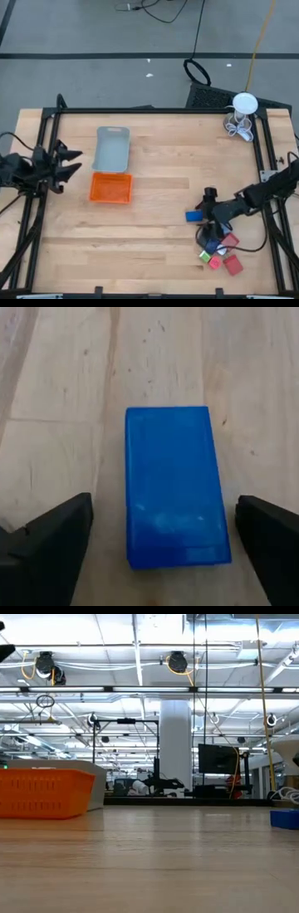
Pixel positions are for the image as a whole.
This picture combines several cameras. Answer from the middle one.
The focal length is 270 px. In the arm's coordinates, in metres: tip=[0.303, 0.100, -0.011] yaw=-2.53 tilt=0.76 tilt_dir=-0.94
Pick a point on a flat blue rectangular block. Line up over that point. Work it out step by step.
Flat blue rectangular block: pixel (175, 483)
Going straight down, the gripper lands at: (161, 502)
Offset right in the picture ≈ 0.005 m
Offset up in the picture ≈ 0.003 m
Picture right, in the arm's axes = (cos(yaw), sin(yaw)) = (cos(-2.53), sin(-2.53)) = (-0.819, -0.574)
Picture up, in the arm's axes = (-sin(yaw), cos(yaw)) = (0.574, -0.819)
Move = offset right * picture right + offset up * picture up = 0.005 * (-0.819, -0.574) + 0.003 * (0.574, -0.819) = (-0.002, -0.005) m
New position = tip + move = (0.303, 0.100) + (-0.002, -0.005) = (0.301, 0.095) m
Length of the move = sqrt((-0.002)^2 + (-0.005)^2) = 0.005 m
Lined up before moving (within 0.02 m)? 0.005 < 0.02, so yes
